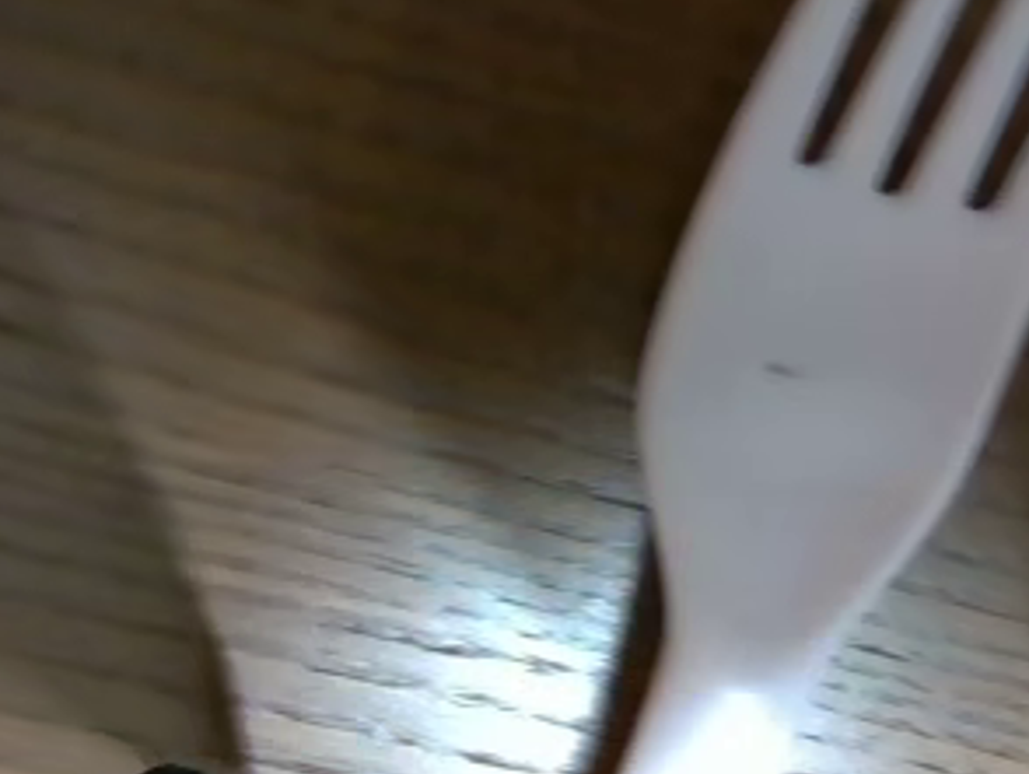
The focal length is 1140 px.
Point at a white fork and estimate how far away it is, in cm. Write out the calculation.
Pixel: (852, 302)
Edges: (644, 367), (950, 496)
Apparent span = √((950 − 644)² + (496 − 367)²) = 332 px
Actual span ≈ 2.6 cm
Distance from the camera = focal length × actual span ÷ apparent span = 1140 × 2.6 ÷ 332 = 8.9 cm
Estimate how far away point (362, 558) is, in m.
0.09
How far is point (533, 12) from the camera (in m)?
0.08
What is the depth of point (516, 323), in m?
0.09
